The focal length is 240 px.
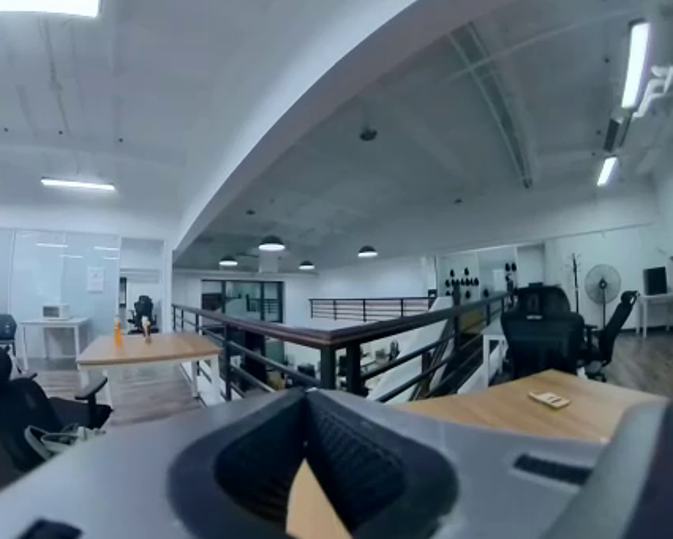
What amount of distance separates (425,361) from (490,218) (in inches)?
132.27

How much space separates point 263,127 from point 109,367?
1818 mm

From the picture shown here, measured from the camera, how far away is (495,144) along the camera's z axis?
11.306 ft

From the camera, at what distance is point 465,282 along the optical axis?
5.222 m

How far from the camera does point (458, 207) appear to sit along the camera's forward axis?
16.960ft

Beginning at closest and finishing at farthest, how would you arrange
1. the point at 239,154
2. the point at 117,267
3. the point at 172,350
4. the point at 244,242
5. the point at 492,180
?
the point at 172,350, the point at 239,154, the point at 117,267, the point at 492,180, the point at 244,242

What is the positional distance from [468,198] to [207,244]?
6.257 metres

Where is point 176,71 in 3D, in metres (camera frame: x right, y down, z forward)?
(-1.669, -2.174, 1.792)

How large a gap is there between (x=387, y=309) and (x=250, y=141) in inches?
193.93

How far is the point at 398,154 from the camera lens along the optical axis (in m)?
3.843

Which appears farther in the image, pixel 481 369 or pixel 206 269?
pixel 206 269

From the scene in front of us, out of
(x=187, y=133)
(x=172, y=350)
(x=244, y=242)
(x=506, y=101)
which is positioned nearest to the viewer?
(x=172, y=350)

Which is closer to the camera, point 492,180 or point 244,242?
point 492,180

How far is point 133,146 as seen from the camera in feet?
8.904

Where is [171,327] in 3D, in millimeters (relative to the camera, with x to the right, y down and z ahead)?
(-3171, 1147, 3899)

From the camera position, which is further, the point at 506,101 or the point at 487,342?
the point at 506,101

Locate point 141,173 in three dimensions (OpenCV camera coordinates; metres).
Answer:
(-3.594, -1.841, 3.420)

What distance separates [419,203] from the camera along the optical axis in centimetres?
561.5

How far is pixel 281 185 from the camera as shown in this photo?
458.5 centimetres

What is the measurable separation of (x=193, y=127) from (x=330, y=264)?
4458 mm

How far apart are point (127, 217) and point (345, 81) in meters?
4.578

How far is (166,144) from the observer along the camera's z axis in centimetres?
292.9

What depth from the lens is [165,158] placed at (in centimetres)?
324.5
